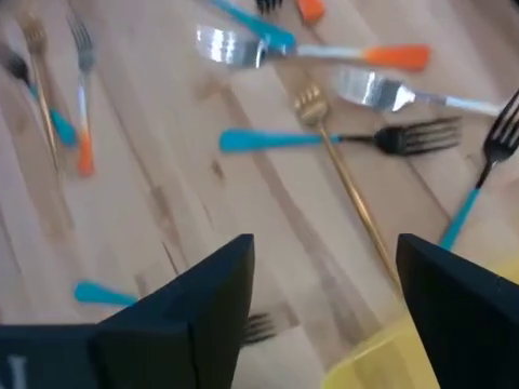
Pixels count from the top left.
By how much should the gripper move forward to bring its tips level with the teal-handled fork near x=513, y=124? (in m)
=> around 0.164 m
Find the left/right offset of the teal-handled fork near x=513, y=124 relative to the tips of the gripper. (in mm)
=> 145 mm right
